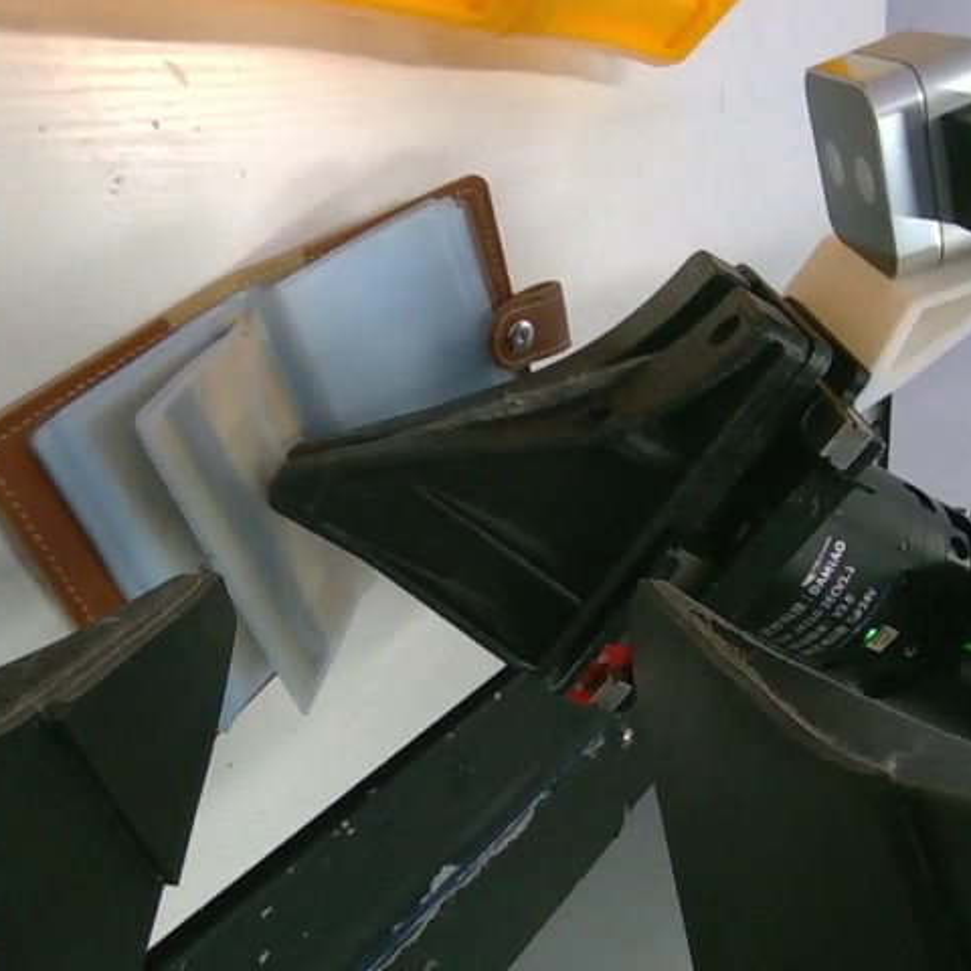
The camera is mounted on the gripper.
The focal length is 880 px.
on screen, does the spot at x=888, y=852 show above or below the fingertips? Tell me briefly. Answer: In the picture, the spot at x=888, y=852 is below the fingertips.
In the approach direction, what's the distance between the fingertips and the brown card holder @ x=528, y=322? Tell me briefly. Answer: Roughly 144 mm.
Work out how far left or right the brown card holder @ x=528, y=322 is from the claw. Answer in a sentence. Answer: It's 27 mm to the right.
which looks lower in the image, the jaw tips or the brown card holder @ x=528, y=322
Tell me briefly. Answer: In the image, the jaw tips appear lower than the brown card holder @ x=528, y=322.
